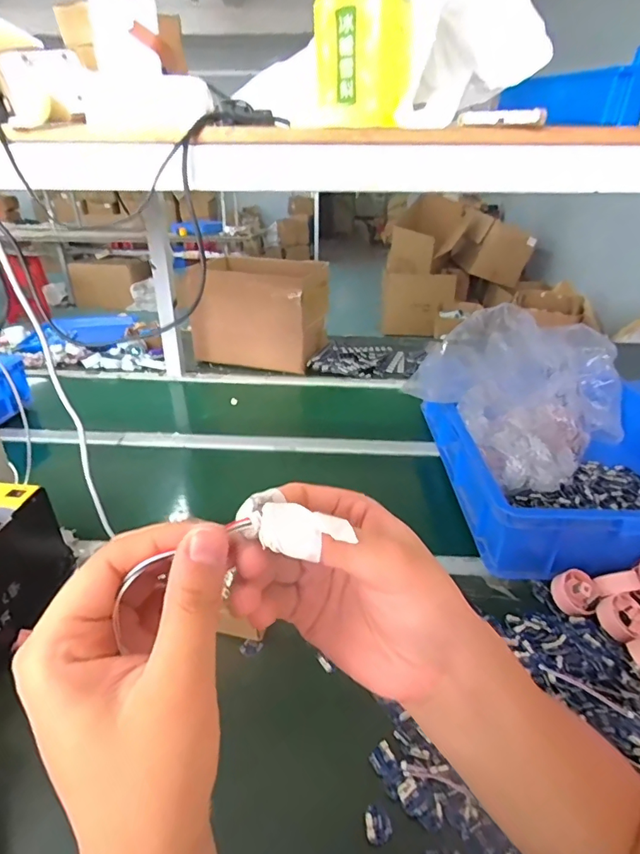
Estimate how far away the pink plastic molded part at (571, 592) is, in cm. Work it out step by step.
Opposite edges: (550, 592), (598, 592)
Actual size ~ 6.2 cm
Size in pixels = 598 - 550 = 48 px
Focal length ~ 470 px
Distance = focal length * actual size / size in pixels = 470 * 6.2 / 48 = 60.7 cm
